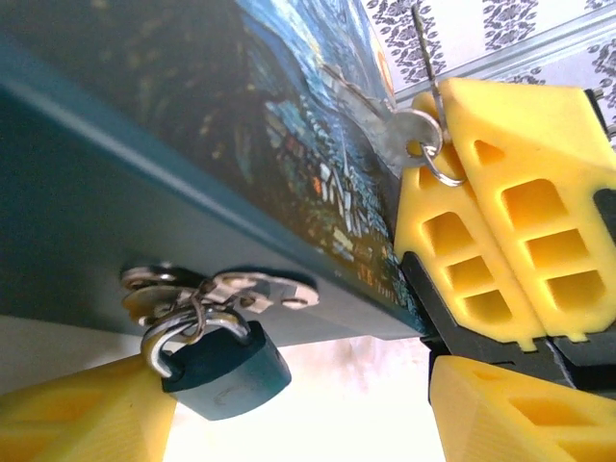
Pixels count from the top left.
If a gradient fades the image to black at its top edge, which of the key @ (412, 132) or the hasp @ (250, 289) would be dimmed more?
the key
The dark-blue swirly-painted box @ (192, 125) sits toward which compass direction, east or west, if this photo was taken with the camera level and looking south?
east
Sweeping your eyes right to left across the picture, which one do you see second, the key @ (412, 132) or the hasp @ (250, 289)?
the hasp
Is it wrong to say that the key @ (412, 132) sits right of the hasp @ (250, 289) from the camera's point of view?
no
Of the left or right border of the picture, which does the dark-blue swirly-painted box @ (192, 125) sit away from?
right
